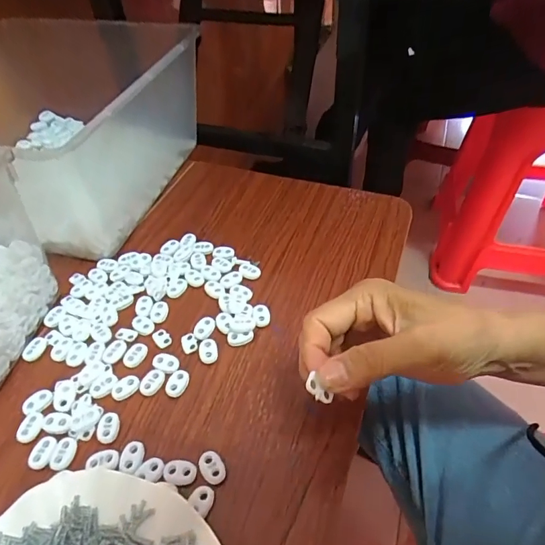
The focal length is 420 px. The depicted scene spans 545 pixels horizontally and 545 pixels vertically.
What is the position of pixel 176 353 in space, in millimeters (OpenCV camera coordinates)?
(-82, 69, 360)

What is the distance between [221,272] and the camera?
0.416m

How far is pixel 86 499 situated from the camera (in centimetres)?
26.9

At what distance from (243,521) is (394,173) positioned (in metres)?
1.140

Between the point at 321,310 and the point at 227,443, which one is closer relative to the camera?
the point at 321,310

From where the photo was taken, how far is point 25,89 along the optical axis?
61.0 cm

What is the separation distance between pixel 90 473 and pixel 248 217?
29.3 centimetres

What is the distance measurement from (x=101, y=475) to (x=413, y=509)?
304 mm

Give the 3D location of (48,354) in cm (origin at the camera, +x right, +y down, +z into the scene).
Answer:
(-19.4, 7.1, 36.6)

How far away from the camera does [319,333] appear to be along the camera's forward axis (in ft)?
0.841

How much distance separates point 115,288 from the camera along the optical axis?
40.8cm

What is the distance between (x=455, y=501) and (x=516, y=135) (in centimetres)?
69.1

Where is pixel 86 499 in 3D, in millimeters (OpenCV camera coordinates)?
(-119, 144, 269)

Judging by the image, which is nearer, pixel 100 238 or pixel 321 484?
pixel 321 484

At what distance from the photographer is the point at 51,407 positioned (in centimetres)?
32.7

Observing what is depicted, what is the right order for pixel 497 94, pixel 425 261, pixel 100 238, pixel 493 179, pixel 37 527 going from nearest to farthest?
pixel 37 527 < pixel 100 238 < pixel 493 179 < pixel 497 94 < pixel 425 261

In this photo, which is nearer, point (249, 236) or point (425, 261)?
point (249, 236)

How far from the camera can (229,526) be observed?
26.9cm

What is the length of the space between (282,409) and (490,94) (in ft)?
3.085

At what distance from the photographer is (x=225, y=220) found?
0.479 metres

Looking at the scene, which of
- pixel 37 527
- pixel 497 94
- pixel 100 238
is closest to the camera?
pixel 37 527

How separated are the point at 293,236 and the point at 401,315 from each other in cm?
22.2

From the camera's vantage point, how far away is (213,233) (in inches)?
18.28
